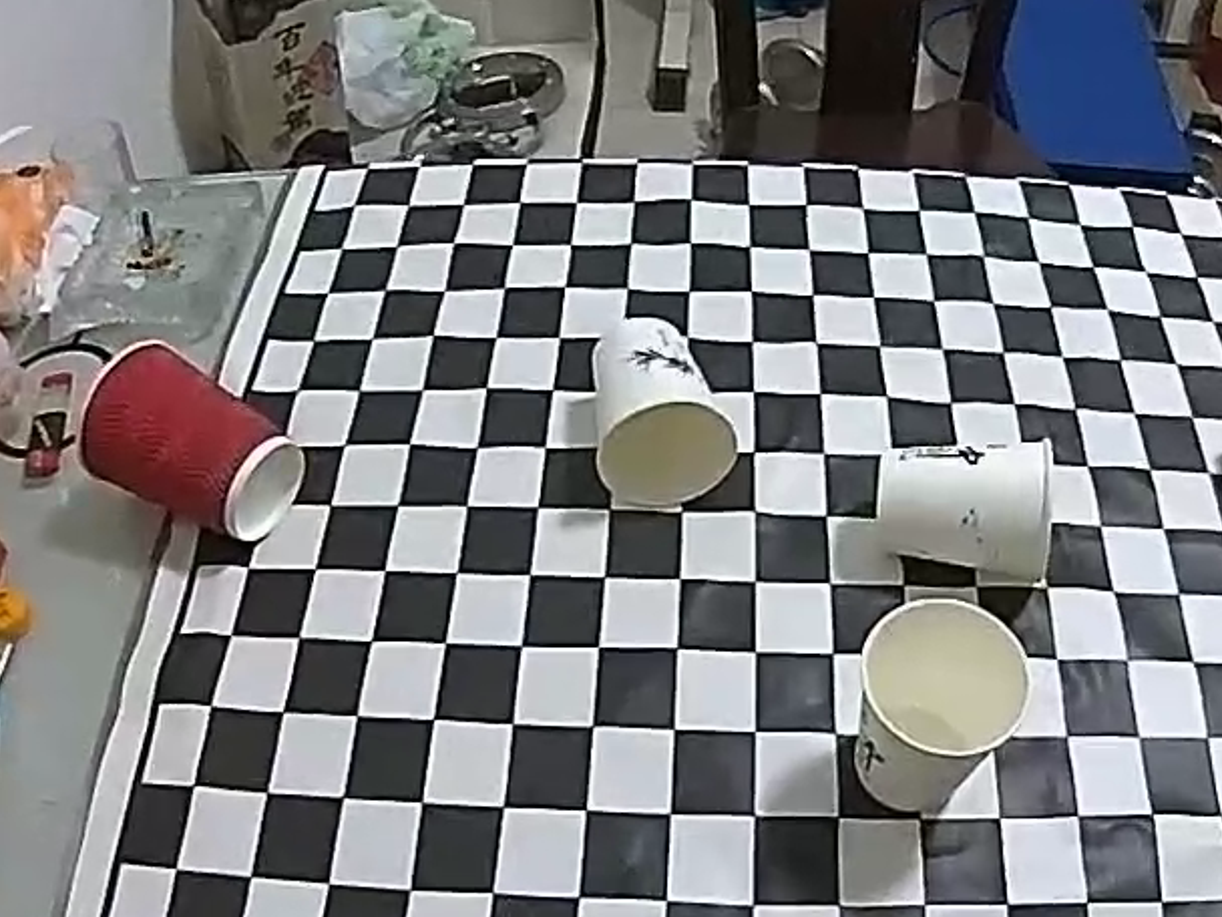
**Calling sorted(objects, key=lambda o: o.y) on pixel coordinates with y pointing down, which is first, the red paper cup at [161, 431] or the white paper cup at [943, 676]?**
the red paper cup

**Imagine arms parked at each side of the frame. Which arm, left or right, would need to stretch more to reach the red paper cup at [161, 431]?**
right

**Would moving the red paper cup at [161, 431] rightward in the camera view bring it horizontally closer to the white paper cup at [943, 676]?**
yes

